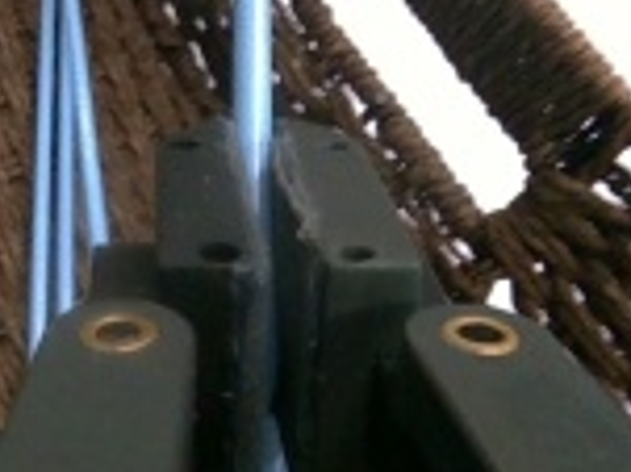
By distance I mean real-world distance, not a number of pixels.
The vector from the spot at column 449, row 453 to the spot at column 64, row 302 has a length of 17.6 centimeters.
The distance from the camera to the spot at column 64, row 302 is 23.1 centimeters.
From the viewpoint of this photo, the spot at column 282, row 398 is 9.8 centimeters away.
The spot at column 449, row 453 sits 7.2 centimeters from the camera.
